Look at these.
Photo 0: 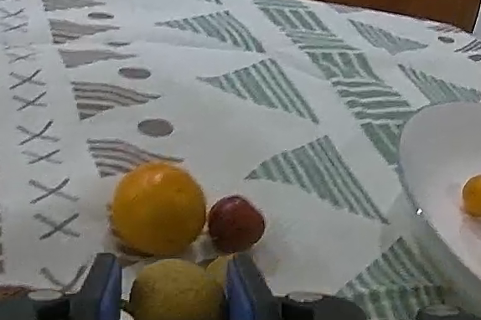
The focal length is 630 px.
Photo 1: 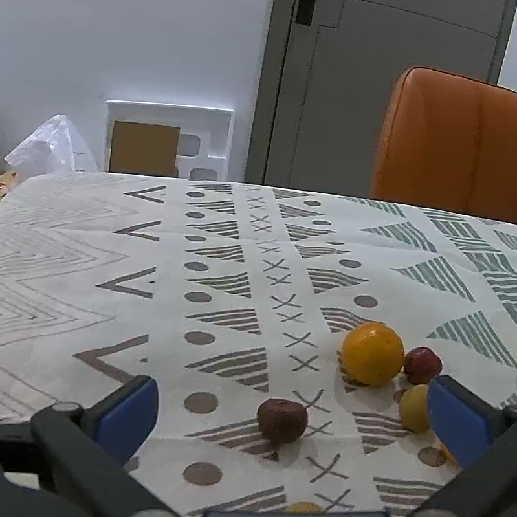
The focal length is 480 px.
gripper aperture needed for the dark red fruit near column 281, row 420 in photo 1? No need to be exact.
0.03 m.
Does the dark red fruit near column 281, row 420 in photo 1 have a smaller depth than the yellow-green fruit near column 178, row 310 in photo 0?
No.
